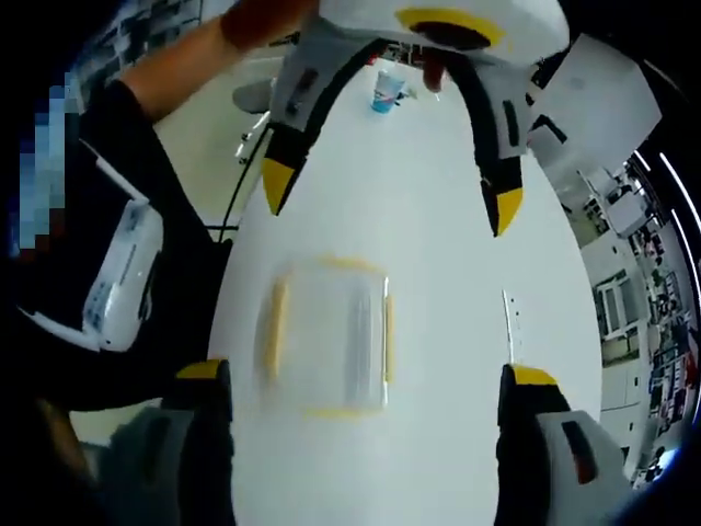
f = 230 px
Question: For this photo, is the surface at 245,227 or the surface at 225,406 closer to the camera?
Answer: surface at 225,406

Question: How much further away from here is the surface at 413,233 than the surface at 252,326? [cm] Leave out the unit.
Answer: 14.1

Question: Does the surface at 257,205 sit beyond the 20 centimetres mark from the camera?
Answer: Yes

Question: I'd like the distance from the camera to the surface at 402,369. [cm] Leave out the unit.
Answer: 34.0

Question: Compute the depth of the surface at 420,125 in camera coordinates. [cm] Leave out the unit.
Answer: 69.0

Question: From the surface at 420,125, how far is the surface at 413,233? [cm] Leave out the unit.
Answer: 50.0

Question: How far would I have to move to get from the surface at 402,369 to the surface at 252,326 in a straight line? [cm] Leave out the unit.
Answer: 24.6

